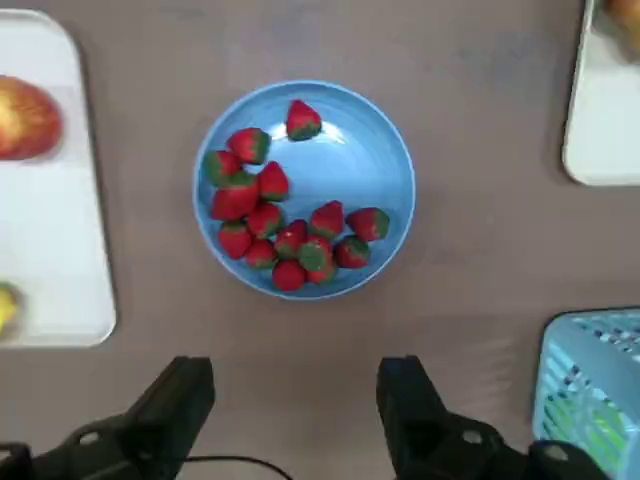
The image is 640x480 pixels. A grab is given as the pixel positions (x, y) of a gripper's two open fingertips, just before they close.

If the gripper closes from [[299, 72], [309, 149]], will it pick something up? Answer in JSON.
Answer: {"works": true}

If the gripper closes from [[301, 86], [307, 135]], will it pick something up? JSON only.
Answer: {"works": false, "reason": "too_narrow"}

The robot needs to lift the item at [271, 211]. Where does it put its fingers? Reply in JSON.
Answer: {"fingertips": [[295, 149], [335, 77]]}

